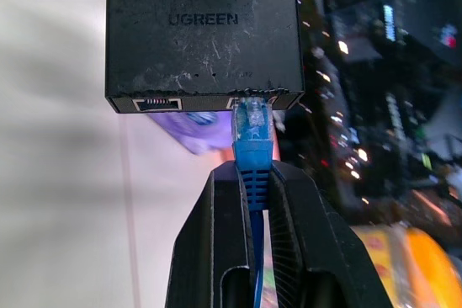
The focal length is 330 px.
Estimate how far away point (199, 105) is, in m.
0.099
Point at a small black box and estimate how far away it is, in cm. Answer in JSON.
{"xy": [203, 29], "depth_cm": 9.4}
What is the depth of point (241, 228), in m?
0.067
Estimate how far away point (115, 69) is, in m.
0.091
